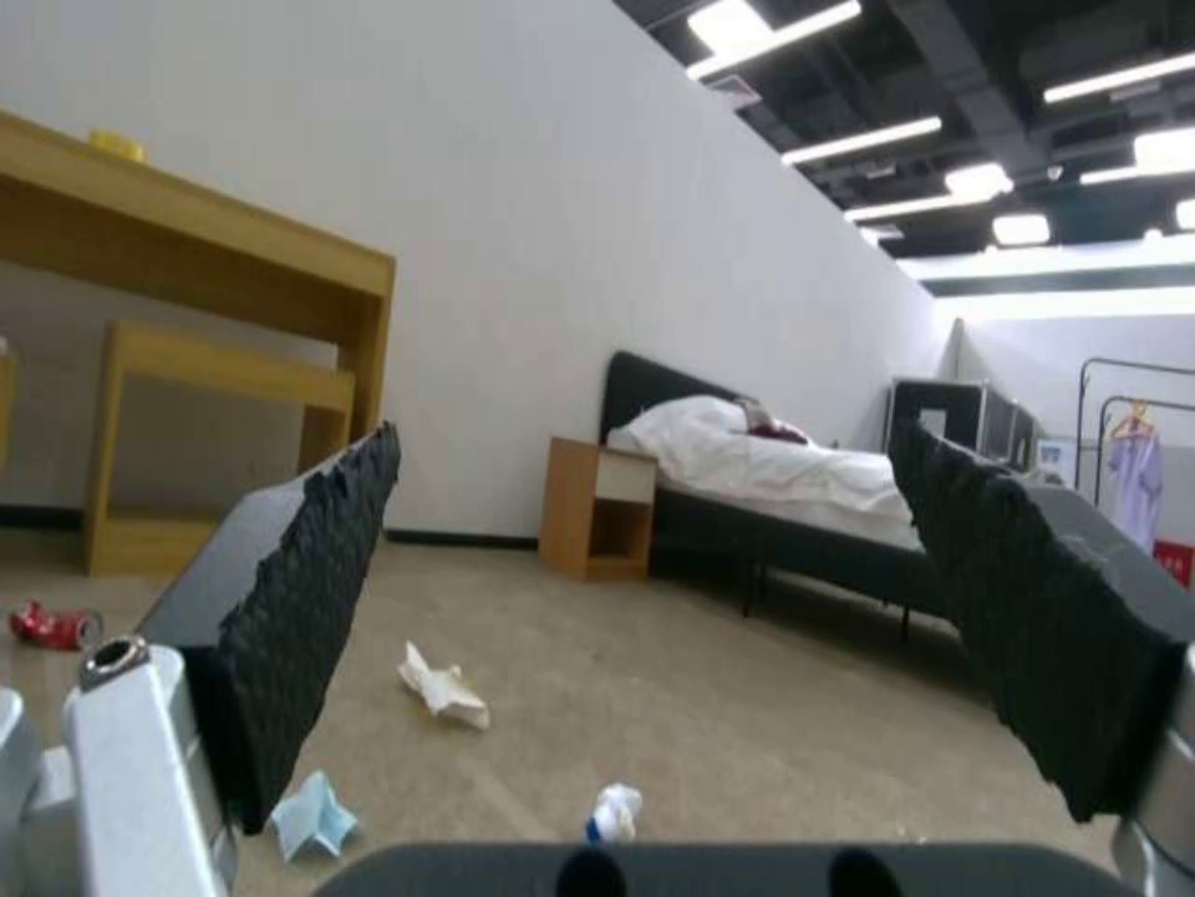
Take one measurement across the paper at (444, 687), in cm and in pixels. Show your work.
Real span ≈ 8.2 cm
Opposite edges: (426, 704), (460, 673)
Apparent span = √((460 - 426)² + (704 - 673)²) = 46 px
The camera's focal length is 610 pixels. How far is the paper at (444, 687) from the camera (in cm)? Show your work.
Depth = focal length · real span / apparent span = 610 · 8.2 / 46 = 108.7 cm
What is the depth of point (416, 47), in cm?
239.9
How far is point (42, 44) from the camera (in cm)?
171.5
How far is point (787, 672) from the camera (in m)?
1.856
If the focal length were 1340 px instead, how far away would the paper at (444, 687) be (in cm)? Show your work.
Depth = focal length · real span / apparent span = 1340 · 8.2 / 46 = 238.9 cm
